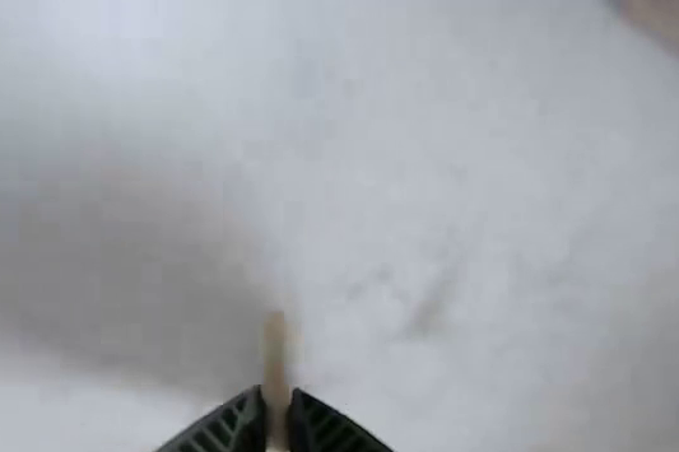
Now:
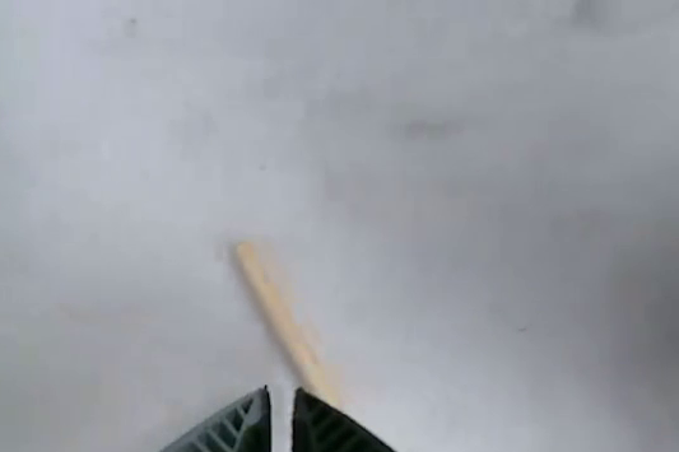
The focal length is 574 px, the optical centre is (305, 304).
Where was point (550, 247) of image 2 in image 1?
out of view
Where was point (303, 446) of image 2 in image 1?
on the gripper
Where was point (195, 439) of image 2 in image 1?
on the gripper
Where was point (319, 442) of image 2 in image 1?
on the gripper
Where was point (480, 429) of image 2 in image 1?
out of view
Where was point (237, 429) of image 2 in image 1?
on the gripper
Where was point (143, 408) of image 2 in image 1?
out of view
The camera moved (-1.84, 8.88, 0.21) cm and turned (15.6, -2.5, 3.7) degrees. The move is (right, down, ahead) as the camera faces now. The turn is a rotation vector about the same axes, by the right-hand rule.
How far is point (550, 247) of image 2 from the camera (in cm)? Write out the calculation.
Same point in image 1: out of view, so can't triangulate
Estimated depth ≈ 12.2 cm
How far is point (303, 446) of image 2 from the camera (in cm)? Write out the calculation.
Same point in image 1: it moves with the camera, so can't triangulate
Estimated depth ≈ 11.6 cm
